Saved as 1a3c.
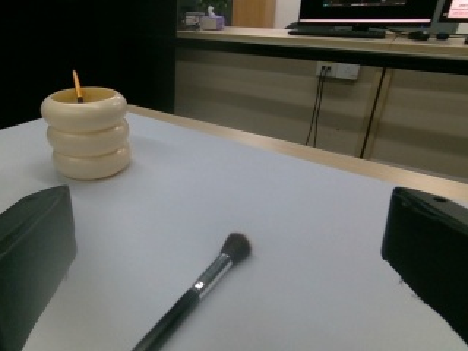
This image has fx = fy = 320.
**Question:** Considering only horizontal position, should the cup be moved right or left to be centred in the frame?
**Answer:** Right

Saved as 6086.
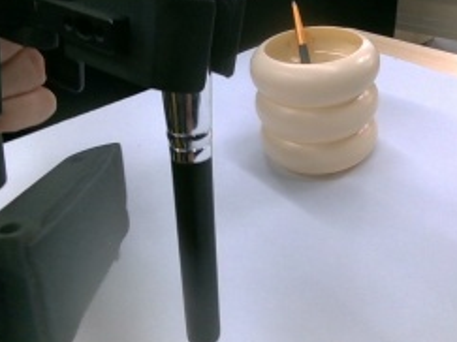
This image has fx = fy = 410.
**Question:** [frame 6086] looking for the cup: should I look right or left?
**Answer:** Right

